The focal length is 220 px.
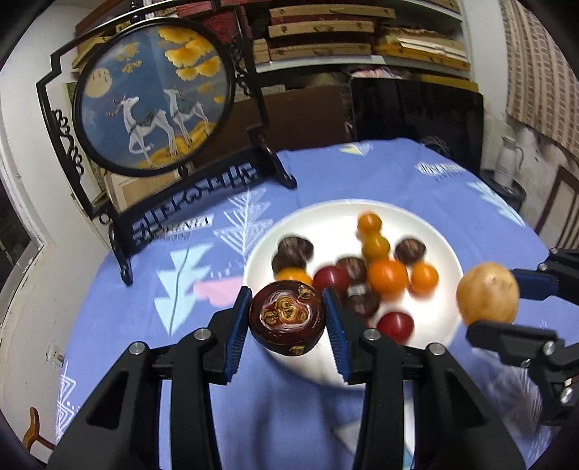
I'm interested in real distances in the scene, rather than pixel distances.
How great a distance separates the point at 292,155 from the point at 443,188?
0.39 meters

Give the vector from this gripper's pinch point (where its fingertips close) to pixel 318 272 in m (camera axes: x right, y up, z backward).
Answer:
(0.032, 0.000, -0.088)

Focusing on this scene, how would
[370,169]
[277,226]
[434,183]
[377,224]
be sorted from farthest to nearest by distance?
1. [370,169]
2. [434,183]
3. [277,226]
4. [377,224]

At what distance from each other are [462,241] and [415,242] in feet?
0.35

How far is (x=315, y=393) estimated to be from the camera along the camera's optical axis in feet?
0.56

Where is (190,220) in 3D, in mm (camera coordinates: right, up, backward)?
(-197, 36, -429)

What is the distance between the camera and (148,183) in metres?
1.08

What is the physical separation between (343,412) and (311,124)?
1151 mm

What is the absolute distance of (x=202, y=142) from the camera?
368 millimetres

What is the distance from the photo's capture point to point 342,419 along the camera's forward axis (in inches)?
5.66

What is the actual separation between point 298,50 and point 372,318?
1.16 metres

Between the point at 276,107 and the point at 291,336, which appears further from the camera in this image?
the point at 276,107

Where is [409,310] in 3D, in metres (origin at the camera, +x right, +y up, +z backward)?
(0.135, -0.080, -0.207)

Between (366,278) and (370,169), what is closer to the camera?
(366,278)

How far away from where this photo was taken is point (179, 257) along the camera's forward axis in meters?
0.35

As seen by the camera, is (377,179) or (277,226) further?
(377,179)

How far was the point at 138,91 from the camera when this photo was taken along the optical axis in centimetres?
24.9

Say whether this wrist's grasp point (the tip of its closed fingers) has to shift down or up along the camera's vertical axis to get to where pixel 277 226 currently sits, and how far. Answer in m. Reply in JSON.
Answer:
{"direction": "up", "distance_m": 0.051}

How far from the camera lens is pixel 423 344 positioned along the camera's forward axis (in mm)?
169

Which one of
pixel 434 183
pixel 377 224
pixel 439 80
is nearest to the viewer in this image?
pixel 377 224

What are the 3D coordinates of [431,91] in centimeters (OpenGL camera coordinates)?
(77.6, 78.4, -80.4)

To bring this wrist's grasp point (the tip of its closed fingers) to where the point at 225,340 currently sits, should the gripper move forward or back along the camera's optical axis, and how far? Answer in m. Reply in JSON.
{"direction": "back", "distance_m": 0.052}

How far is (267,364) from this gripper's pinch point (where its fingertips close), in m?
0.12

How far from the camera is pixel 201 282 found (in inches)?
11.62

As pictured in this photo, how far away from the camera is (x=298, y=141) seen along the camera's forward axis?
1082 millimetres

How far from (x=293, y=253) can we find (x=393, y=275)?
111 mm

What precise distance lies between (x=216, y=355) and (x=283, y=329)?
37mm
